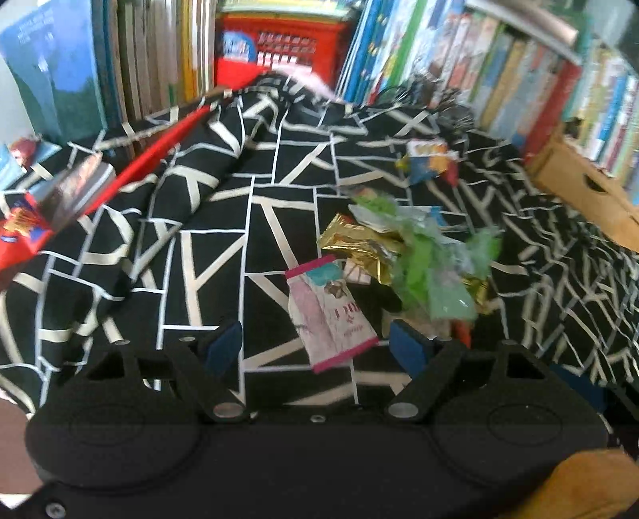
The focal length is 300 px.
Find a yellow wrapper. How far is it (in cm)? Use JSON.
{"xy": [364, 246], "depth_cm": 24.7}
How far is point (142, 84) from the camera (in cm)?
29.3
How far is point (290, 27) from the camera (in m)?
0.359
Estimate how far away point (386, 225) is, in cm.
24.1
